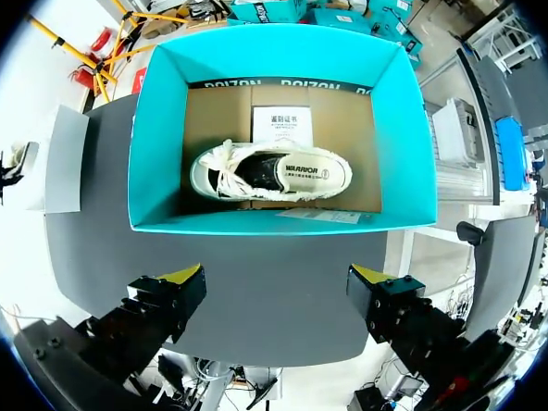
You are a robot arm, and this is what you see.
Tell me whether the surface at <430, 172> is closer to the camera than the surface at <440, 225>.
Answer: yes
Tell me whether the surface at <126, 234> is closer to the camera than the surface at <144, 174>.
Answer: no
Tell me whether the surface at <204, 349> is closer to the camera than the surface at <352, 220>.
Answer: no
please estimate depth for the surface at <429, 148>
In m, please.
Answer: The depth is 0.197 m.
